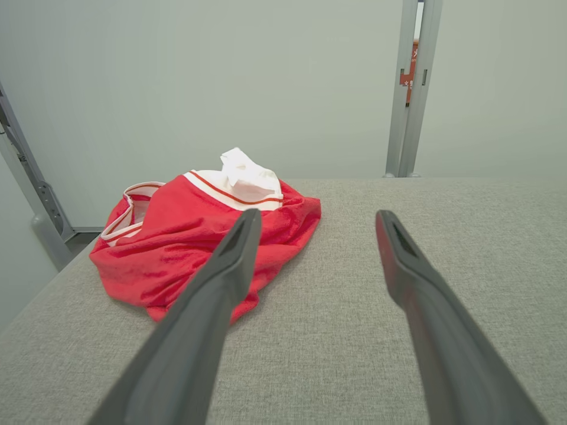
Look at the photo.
From where this photo was taken, how far away is pixel x=519, y=296? Use mm.

225 millimetres

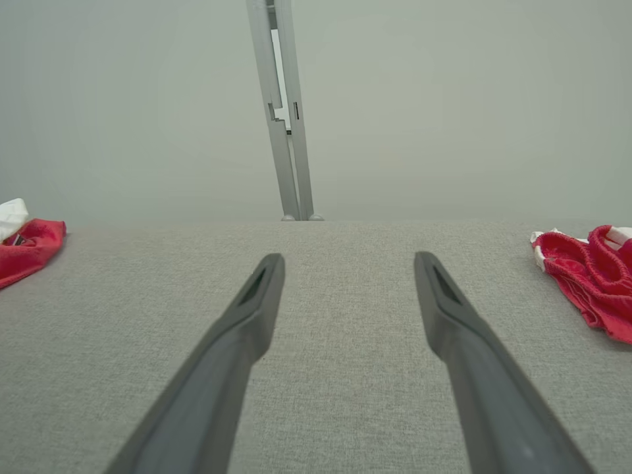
From where this photo was taken, how far away is pixel x=482, y=80? Use mm.

605 millimetres

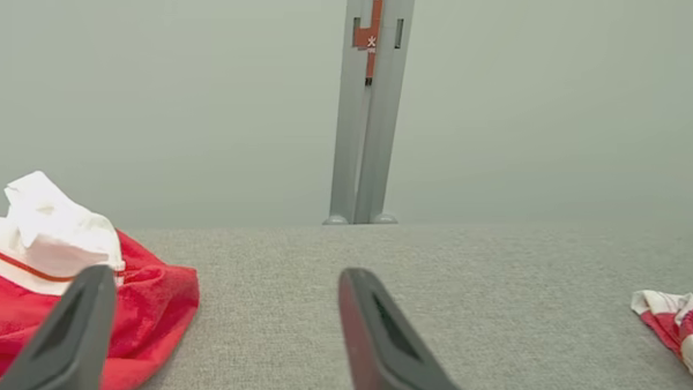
From where this photo was taken, how far away is pixel x=183, y=335? Use mm.

312 millimetres

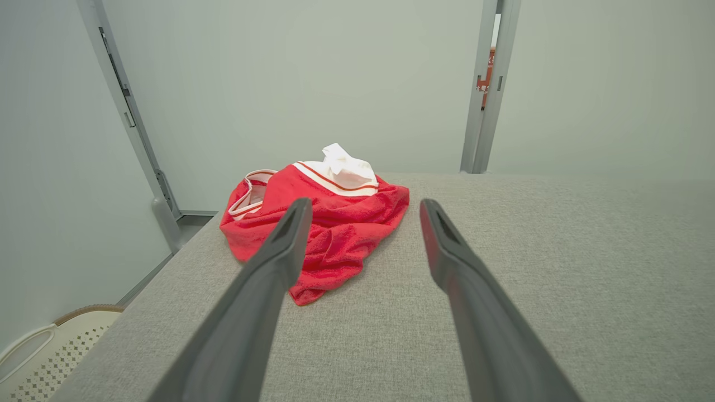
From where this photo was taken, how far away is pixel x=604, y=333? Use mm.

210 millimetres

